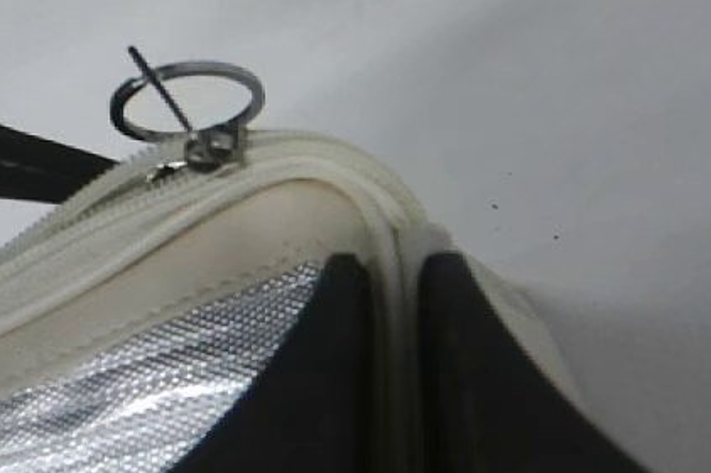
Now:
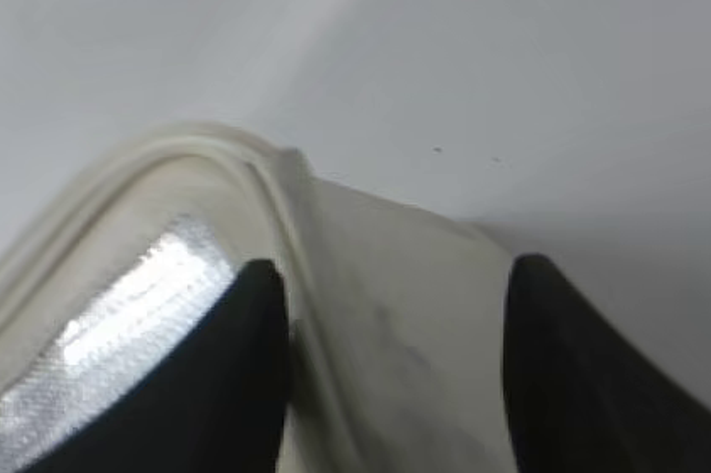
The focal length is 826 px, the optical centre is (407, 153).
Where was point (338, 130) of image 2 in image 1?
[375, 123]
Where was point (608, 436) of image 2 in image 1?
on the gripper
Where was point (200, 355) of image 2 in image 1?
on the gripper
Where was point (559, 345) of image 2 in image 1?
on the gripper
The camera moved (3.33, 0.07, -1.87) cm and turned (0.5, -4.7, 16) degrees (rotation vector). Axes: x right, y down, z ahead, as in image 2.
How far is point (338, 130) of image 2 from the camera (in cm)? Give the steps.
Same point in image 1: (375, 123)
Lens distortion: small
With the camera's turn undone = (375, 123) rotated by (-0.5, 4.7, -16) degrees = (436, 131)
Disparity in x = 436 - 338 = 98 px
Pixels from centre = 436 - 407 = 29 px
Depth = (focal length · move right - pixels from centre · move ahead) / disparity = (826 · 3.33 - 29 · (-1.87)) / 98 = (2750.58 - (-54.23)) / 98 = 2804.81 / 98 = 28.6 cm
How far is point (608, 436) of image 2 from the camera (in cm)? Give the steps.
Same point in image 1: it moves with the camera, so can't triangulate
Depth by eye ≈ 7.5 cm
